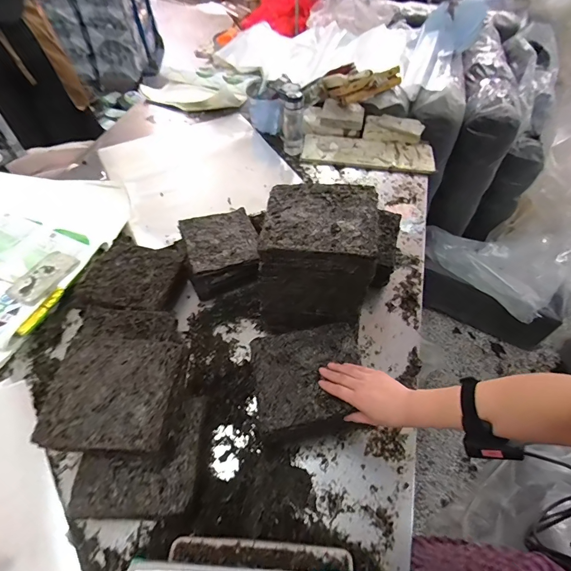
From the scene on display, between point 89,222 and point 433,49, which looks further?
point 433,49

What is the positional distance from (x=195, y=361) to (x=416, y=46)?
1570 mm

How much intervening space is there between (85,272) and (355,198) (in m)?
0.690

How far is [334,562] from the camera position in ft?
1.709

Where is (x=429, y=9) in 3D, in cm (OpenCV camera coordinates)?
(70.5, -134.9, 173.0)

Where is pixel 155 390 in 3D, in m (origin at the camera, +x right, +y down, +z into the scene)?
(-0.217, 0.176, 0.593)

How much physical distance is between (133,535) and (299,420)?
1.107 feet

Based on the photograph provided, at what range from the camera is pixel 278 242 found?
0.606m

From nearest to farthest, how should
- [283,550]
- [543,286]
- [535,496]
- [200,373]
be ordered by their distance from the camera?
[283,550] → [200,373] → [535,496] → [543,286]

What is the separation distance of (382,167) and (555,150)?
105.0 cm

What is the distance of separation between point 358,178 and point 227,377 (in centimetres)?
79.6

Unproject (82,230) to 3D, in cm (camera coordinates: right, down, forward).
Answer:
(-54.7, -14.8, 95.1)

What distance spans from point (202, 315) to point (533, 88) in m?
1.739

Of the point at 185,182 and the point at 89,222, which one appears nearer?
the point at 89,222

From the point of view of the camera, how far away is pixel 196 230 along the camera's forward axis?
923 mm

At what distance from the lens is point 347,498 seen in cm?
62.5

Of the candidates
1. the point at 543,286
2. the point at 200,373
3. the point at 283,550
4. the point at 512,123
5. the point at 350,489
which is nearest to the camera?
the point at 283,550

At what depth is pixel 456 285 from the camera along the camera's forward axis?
61.39 inches

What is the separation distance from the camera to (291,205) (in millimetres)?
660

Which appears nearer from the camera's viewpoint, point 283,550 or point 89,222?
point 283,550

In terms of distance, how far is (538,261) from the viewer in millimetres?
1498

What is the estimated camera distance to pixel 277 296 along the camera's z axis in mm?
694

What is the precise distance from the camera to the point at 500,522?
1.138 metres
